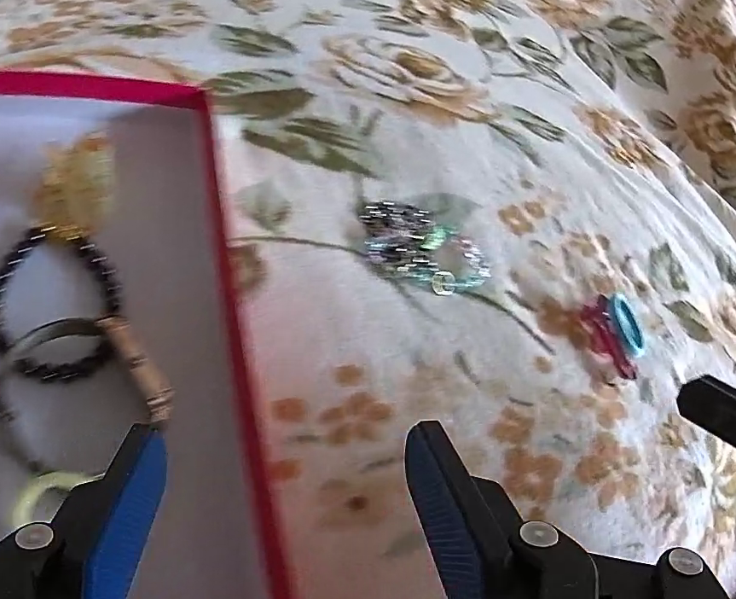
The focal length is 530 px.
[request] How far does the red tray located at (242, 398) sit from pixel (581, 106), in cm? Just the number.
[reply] 52.8
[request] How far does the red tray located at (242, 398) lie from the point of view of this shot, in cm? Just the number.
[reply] 19.3
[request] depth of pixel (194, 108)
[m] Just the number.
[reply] 0.275
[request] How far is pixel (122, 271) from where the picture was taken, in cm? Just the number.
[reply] 21.3
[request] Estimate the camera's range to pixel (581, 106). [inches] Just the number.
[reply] 21.6
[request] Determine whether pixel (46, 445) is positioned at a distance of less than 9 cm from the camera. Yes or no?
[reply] No.
